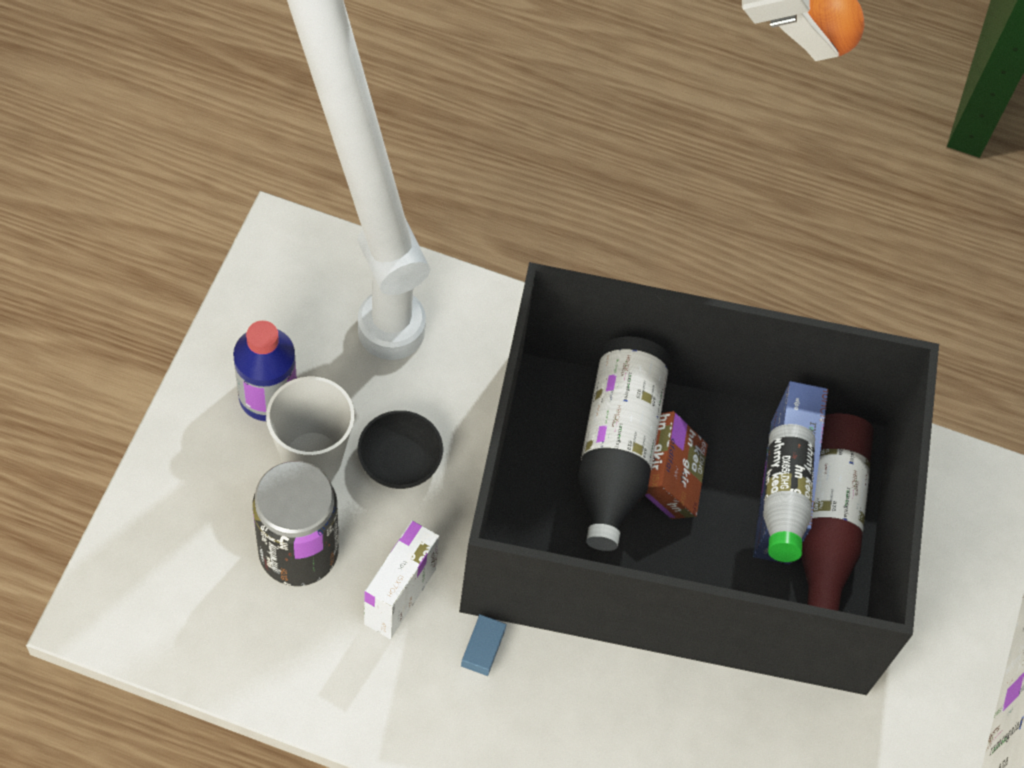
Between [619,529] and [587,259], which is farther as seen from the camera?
[587,259]

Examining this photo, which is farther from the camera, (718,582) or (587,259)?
(587,259)

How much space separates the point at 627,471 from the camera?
175.1 cm

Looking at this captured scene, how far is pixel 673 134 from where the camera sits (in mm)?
2944

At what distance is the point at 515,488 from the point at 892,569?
378mm

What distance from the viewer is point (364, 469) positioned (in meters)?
1.83

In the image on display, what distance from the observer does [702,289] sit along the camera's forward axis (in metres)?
2.81

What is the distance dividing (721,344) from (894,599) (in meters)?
0.31

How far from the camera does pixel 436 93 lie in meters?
2.95

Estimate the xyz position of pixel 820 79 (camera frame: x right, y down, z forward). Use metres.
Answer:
(0.500, -0.494, 3.016)

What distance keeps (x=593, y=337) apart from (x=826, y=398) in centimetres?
24.0

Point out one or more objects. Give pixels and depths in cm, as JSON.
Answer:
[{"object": "block", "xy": [483, 645], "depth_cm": 176.2}, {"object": "cup", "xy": [311, 422], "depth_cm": 185.4}]

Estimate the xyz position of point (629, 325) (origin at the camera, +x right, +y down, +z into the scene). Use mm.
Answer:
(116, -58, 1840)

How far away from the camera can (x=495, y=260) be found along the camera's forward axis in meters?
2.81

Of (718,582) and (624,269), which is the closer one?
(718,582)

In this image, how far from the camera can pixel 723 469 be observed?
1.89 m

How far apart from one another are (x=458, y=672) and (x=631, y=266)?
46.18 inches

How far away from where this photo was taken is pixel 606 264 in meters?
2.82
